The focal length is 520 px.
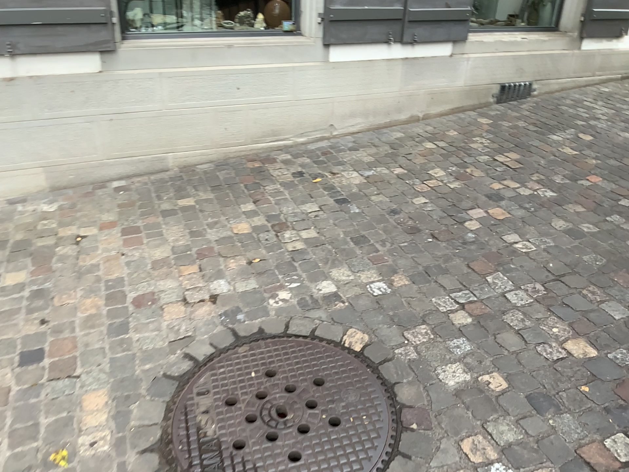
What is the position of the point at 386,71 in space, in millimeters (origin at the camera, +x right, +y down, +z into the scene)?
(562, -1211, 3848)

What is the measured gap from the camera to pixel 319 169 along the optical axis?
337cm

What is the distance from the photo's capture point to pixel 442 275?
2.34m

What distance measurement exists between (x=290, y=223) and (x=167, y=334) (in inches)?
39.0

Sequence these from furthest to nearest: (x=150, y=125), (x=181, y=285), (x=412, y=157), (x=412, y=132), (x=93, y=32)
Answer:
(x=412, y=132), (x=412, y=157), (x=150, y=125), (x=93, y=32), (x=181, y=285)

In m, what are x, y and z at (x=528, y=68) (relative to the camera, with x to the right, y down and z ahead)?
(1.87, -1.43, 4.47)

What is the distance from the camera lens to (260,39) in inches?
135

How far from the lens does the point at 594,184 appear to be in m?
3.15

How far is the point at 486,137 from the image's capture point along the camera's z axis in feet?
12.5

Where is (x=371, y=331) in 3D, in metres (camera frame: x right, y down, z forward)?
(0.24, 0.37, 2.02)

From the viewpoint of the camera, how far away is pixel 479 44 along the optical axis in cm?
412

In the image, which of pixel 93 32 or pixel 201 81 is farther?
pixel 201 81

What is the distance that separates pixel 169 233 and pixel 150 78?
1.06 meters

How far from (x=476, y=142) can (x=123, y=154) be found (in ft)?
7.89

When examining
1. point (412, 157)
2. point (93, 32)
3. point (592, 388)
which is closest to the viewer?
point (592, 388)

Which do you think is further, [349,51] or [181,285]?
[349,51]

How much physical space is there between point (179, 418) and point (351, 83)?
9.13 ft

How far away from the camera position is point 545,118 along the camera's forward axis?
4227 millimetres

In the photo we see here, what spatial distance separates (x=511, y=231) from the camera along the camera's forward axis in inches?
105

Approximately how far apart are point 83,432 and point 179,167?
2.10 metres

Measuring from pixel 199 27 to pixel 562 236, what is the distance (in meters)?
2.49

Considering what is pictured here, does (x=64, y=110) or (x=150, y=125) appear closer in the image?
(x=64, y=110)

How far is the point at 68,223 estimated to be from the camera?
2.78 m
